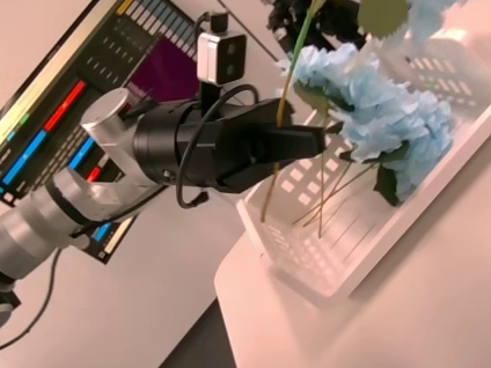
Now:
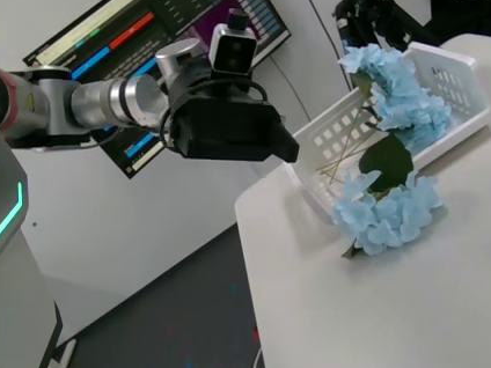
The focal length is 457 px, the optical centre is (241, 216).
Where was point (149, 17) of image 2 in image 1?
[81, 86]
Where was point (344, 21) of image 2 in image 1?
[282, 30]
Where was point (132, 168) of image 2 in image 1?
[105, 252]
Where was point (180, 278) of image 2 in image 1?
[196, 346]
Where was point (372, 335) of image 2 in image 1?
out of view
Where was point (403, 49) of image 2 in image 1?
[360, 42]
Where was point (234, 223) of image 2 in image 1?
hidden
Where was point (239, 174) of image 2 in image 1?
[227, 219]
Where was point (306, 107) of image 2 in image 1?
hidden
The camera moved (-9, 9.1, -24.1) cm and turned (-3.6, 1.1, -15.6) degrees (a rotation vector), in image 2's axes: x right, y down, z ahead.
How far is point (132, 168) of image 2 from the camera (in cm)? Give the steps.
Same point in image 1: (105, 252)
Lens distortion: small
Corrected for the turn = (105, 252) rotated by (3.6, -1.1, 15.6) degrees = (95, 184)
Disparity in x = 95 - 132 = -37 px
Pixels from centre = 95 - 241 = -146 px
Depth = (focal length * move right - pixels from centre * move ahead) / disparity = (457 * (-9) - (-146) * (-24.1)) / (-37) = (-4113 - 3518.6) / (-37) = -7631.6 / (-37) = 206.3 cm
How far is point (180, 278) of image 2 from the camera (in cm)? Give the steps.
Same point in image 1: (196, 346)
Lens distortion: small
Corrected for the turn = (196, 346) rotated by (3.6, -1.1, 15.6) degrees = (159, 298)
Disparity in x = 159 - 180 = -21 px
Pixels from centre = 159 - 241 = -82 px
Depth = (focal length * move right - pixels from centre * move ahead) / disparity = (457 * (-9) - (-82) * (-24.1)) / (-21) = (-4113 - 1976.2) / (-21) = -6089.2 / (-21) = 290.0 cm
